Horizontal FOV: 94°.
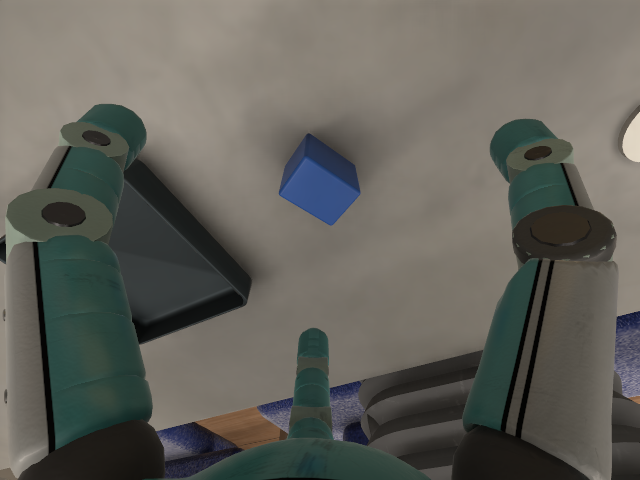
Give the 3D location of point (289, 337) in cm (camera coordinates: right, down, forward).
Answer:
(-3.3, 10.7, 33.0)

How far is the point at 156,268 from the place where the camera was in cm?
26.2

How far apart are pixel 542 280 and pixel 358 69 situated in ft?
0.509

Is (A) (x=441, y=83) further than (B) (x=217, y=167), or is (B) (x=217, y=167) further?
(B) (x=217, y=167)

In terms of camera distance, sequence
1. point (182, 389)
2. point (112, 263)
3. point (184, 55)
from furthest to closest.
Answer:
1. point (182, 389)
2. point (184, 55)
3. point (112, 263)

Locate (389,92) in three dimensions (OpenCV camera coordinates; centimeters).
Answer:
(4.1, -8.8, 17.9)

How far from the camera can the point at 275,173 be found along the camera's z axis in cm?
21.1

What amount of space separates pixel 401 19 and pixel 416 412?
14.93 inches

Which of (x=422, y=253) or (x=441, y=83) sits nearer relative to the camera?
(x=441, y=83)

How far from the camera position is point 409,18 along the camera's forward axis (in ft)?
0.514

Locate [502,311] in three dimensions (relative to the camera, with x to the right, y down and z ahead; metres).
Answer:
(0.037, 0.015, 0.061)

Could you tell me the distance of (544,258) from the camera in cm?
6.3

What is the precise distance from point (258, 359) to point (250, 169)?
0.798ft

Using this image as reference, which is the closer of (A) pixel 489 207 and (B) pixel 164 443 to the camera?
(A) pixel 489 207

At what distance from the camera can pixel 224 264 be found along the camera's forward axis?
0.789ft

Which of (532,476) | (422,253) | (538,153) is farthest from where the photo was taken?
(422,253)

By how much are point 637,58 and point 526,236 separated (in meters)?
0.190

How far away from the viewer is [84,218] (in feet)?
0.216

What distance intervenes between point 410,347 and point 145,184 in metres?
0.304

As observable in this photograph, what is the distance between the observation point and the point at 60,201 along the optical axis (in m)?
0.066

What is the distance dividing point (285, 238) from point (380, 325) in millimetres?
147

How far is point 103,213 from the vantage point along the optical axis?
70 mm

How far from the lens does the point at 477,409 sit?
51 millimetres
